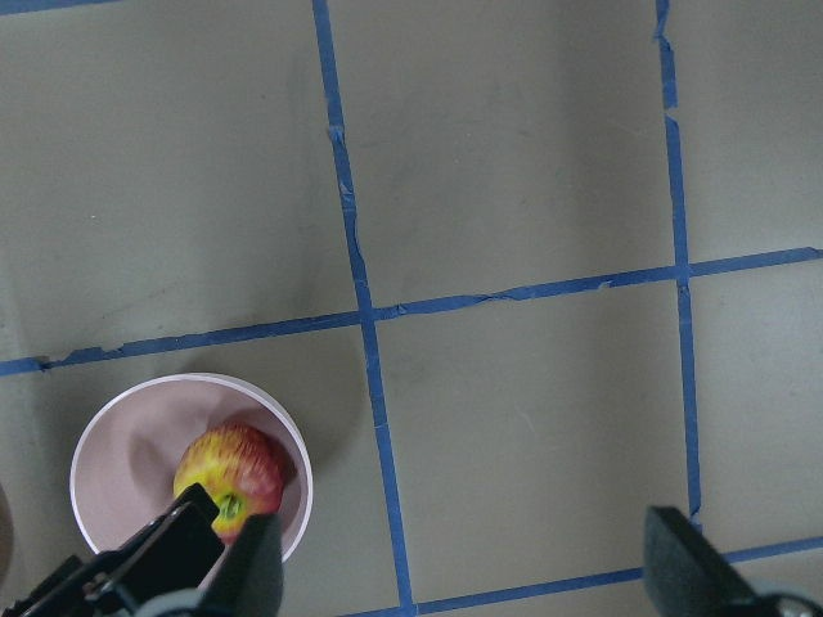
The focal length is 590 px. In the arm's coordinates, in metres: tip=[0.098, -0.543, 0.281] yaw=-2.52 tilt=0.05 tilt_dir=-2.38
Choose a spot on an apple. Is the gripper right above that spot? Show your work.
Apple: pixel (233, 459)
Where the gripper would land: (412, 355)
Error right in the image ≈ -0.119 m
Error up in the image ≈ -0.055 m
Image right, in the arm's axes = (cos(yaw), sin(yaw)) = (cos(-2.52), sin(-2.52)) = (-0.813, -0.582)
Image up, in the arm's axes = (-sin(yaw), cos(yaw)) = (0.582, -0.813)
Move = error right · image right + error up · image up = -0.119 · (-0.813, -0.582) + (-0.055) · (0.582, -0.813) = (0.065, 0.114) m
Goal = tip + move = (0.098, -0.543) + (0.065, 0.114) = (0.163, -0.429) m
Length of the move = √(0.065² + 0.114²) = 0.131 m
Lined up (within 0.02 m)? 0.131 ≥ 0.02, so no
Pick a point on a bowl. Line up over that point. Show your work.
Bowl: pixel (133, 444)
Where the gripper would land: (412, 355)
Error right in the image ≈ -0.197 m
Error up in the image ≈ -0.053 m
Image right, in the arm's axes = (cos(yaw), sin(yaw)) = (cos(-2.52), sin(-2.52)) = (-0.813, -0.582)
Image up, in the arm's axes = (-sin(yaw), cos(yaw)) = (0.582, -0.813)
Move = error right · image right + error up · image up = -0.197 · (-0.813, -0.582) + (-0.053) · (0.582, -0.813) = (0.129, 0.158) m
Goal = tip + move = (0.098, -0.543) + (0.129, 0.158) = (0.227, -0.385) m
Length of the move = √(0.129² + 0.158²) = 0.204 m
Lined up to begin with (within 0.02 m)? 0.204 ≥ 0.02, so no
